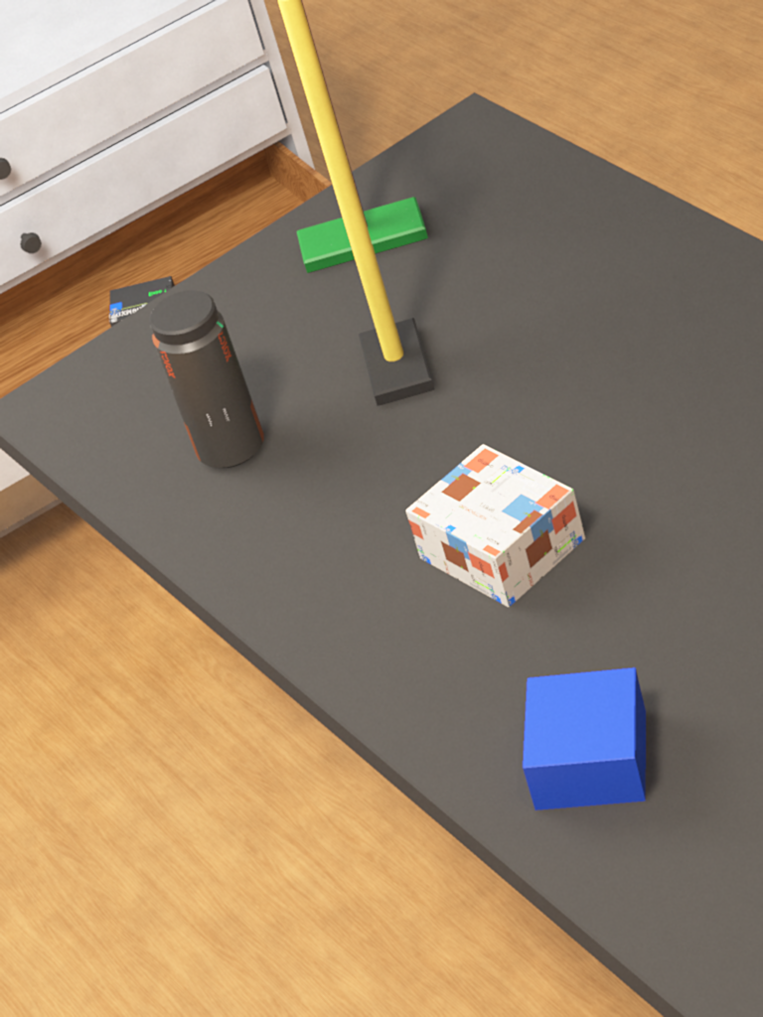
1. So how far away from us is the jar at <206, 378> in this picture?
Approximately 6.5ft.
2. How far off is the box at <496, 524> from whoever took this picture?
I'd estimate 6.1ft.
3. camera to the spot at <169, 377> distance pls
It's roughly 6.6ft from the lens.
